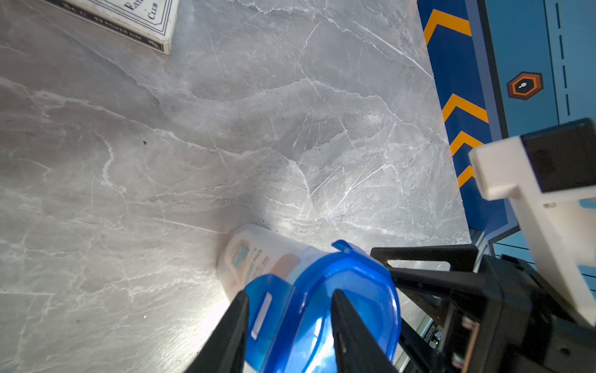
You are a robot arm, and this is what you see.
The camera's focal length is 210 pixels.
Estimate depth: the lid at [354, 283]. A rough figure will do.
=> 4 in
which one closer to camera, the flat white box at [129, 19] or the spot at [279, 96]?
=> The flat white box at [129, 19]
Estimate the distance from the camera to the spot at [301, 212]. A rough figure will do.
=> 10 in
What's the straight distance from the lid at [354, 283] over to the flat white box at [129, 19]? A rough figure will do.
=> 9 in
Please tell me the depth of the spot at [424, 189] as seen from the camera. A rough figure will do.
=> 16 in
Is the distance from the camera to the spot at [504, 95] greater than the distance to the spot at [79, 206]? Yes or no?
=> Yes
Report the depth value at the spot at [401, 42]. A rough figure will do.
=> 14 in
